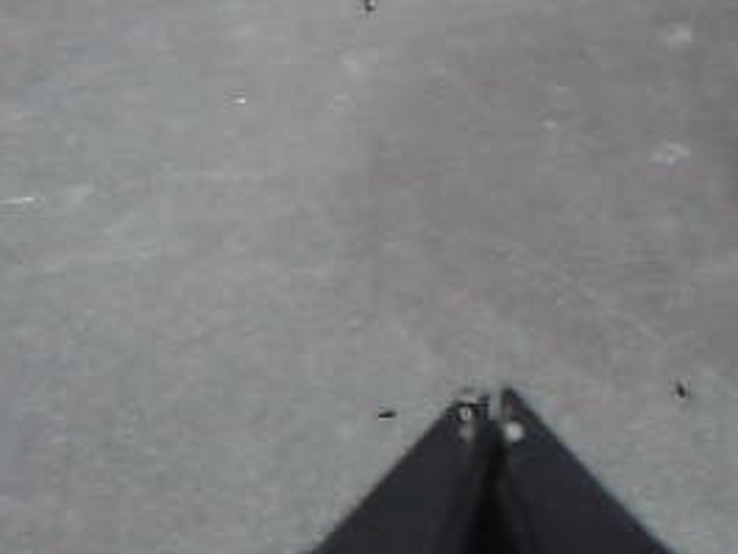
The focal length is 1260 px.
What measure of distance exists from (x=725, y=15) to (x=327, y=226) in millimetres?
190

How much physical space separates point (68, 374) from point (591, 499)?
25.5 cm

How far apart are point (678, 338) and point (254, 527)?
0.116 metres

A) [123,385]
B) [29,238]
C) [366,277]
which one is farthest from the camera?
[29,238]

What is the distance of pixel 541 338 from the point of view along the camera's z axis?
328 millimetres

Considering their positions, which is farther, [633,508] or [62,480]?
[62,480]

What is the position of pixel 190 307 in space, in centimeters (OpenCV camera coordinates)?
(-4.9, 0.8, 35.7)

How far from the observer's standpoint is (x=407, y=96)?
1.456ft

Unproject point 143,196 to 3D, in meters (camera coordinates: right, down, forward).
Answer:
(-0.071, -0.026, 0.409)

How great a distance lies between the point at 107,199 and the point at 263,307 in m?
0.085

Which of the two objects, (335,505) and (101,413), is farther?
(101,413)

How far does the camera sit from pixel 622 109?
0.416 metres

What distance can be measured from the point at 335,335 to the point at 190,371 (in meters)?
0.038

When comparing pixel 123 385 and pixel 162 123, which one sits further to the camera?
pixel 162 123

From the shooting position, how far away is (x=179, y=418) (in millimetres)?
321

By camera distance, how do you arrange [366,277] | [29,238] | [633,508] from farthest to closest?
1. [29,238]
2. [366,277]
3. [633,508]

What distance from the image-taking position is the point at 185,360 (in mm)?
339

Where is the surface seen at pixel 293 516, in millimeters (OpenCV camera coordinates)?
(-16, 53, 290)

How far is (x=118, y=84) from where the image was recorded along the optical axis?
476mm

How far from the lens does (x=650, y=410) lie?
0.988 ft

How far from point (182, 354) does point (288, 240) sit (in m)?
0.054

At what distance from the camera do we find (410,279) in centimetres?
35.6

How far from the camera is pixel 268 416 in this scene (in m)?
0.318
